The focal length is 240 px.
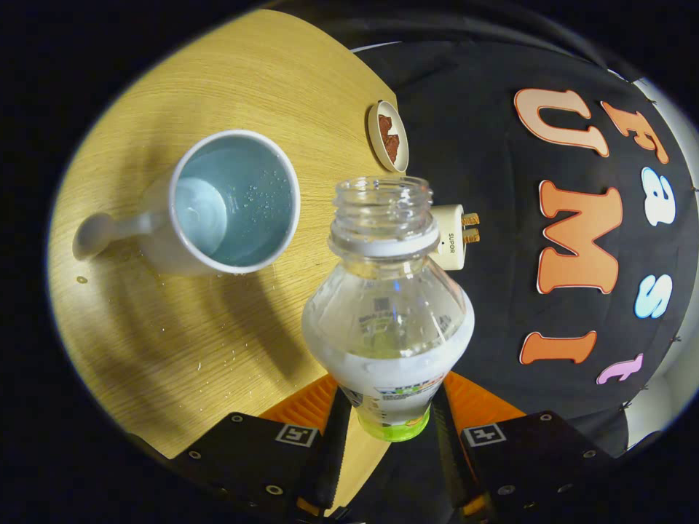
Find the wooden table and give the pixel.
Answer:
(169,341)

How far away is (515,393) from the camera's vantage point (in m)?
0.56

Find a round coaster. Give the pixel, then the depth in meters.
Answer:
[387,135], 0.493 meters

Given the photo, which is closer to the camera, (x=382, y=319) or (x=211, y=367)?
(x=382, y=319)

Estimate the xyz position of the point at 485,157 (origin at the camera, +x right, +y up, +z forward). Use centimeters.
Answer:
(36.1, 34.6, 53.0)

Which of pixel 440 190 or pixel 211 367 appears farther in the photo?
pixel 440 190

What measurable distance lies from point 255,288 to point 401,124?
60.9 cm

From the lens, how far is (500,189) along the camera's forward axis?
20.67 inches

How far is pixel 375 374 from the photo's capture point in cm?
6.8

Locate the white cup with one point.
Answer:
[234, 204]

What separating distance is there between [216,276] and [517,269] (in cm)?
66.6

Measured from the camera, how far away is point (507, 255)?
1.780ft

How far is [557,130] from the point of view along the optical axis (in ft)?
1.24

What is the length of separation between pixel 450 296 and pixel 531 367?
0.80 metres

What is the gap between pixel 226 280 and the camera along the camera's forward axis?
21.6 centimetres

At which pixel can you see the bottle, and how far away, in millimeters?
[387,306], 73 millimeters

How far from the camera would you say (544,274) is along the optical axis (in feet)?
1.61

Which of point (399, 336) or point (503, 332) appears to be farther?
point (503, 332)

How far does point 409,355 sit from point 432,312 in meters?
0.02

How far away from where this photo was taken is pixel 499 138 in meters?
0.49

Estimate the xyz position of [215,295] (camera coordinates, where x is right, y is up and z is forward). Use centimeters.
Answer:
(-13.1, -3.4, 20.3)
